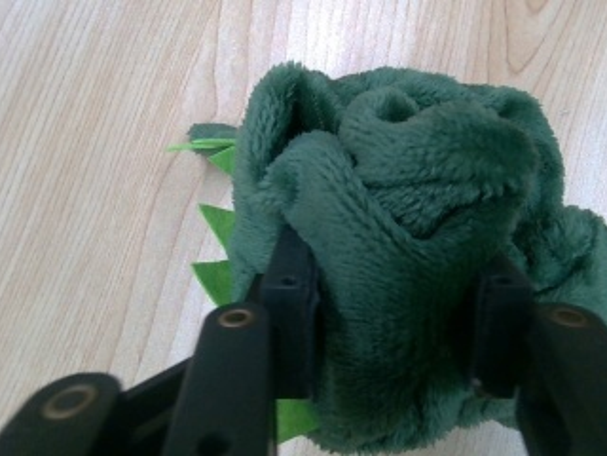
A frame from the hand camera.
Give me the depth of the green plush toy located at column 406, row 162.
The green plush toy located at column 406, row 162 sits about 7.6 centimetres away.

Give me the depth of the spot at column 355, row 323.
The spot at column 355, row 323 sits about 8.1 centimetres away.

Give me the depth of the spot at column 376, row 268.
The spot at column 376, row 268 sits about 7.8 centimetres away.

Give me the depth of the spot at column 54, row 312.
The spot at column 54, row 312 sits about 17.7 centimetres away.

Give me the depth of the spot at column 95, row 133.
The spot at column 95, row 133 sits about 18.0 centimetres away.

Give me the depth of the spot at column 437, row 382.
The spot at column 437, row 382 sits about 8.5 centimetres away.

